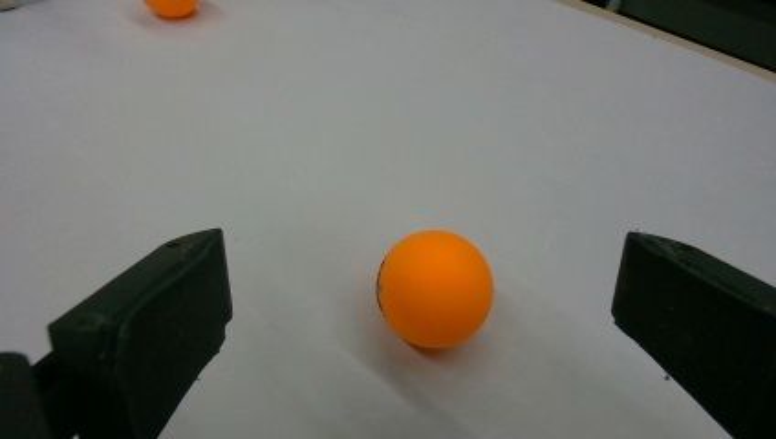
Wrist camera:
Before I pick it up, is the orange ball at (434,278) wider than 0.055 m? No
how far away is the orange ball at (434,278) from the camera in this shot I'd estimate 4.9 in.
